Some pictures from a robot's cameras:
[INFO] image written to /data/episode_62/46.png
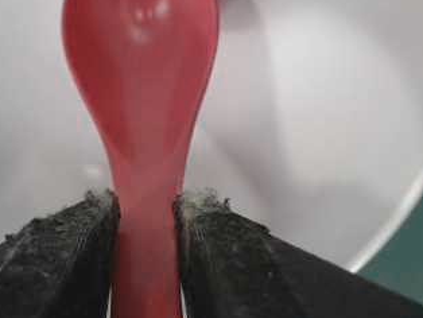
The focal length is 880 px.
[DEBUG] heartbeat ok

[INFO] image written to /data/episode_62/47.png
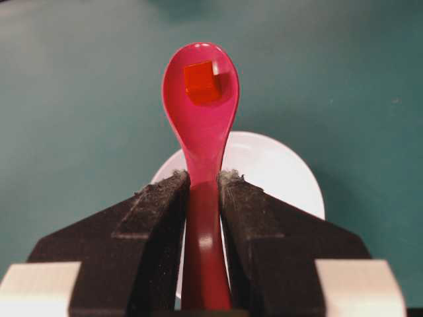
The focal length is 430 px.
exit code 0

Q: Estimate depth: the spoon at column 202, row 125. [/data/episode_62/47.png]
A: 176 millimetres.
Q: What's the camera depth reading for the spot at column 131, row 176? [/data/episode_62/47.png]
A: 459 millimetres.
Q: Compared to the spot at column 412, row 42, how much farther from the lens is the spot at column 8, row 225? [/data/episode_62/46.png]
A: 39 millimetres.
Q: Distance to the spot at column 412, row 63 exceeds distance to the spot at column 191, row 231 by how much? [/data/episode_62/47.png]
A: 292 millimetres.
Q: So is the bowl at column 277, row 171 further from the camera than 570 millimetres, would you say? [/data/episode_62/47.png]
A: Nope.
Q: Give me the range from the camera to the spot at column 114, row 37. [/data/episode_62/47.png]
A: 559 millimetres.
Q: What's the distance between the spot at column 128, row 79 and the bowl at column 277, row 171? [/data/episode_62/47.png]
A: 236 millimetres.
